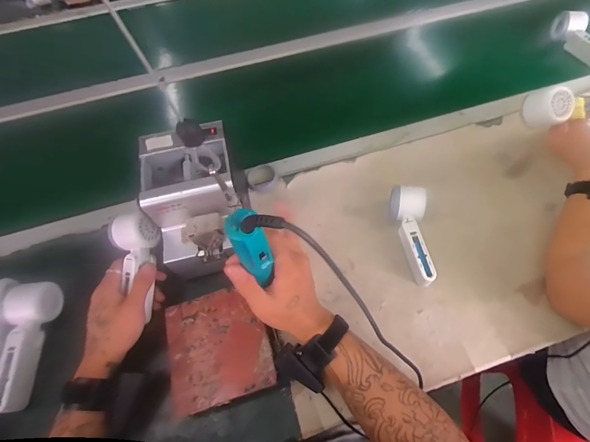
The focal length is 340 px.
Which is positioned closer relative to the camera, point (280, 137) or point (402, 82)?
point (280, 137)

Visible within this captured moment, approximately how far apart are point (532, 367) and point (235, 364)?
0.620m

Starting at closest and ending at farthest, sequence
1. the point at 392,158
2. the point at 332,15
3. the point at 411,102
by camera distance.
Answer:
the point at 392,158 < the point at 411,102 < the point at 332,15

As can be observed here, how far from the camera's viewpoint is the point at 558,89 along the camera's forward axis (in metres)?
0.467

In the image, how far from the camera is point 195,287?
0.585 metres

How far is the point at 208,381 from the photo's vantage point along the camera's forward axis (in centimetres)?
44.5

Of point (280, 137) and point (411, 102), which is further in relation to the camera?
point (411, 102)

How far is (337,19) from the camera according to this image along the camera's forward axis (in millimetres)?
1196

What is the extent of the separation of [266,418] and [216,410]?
0.068m

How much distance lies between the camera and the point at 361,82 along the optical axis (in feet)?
2.584

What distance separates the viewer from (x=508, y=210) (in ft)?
1.769

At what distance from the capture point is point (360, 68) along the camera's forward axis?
78.9 centimetres

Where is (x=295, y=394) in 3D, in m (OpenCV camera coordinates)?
(0.003, 0.231, 0.458)

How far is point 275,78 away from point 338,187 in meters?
0.262

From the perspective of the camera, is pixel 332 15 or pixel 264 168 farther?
pixel 332 15

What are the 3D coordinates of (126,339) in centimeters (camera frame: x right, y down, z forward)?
(-21.6, 15.4, 47.0)

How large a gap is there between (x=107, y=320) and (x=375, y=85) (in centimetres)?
70.9

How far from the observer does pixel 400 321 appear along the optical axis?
0.484 m

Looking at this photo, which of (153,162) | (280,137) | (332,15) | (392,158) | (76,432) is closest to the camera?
(76,432)

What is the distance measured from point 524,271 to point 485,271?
60mm

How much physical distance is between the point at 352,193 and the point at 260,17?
74.6 centimetres

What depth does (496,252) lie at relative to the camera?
508 millimetres

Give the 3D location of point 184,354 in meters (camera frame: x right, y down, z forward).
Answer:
(-0.141, 0.175, 0.464)
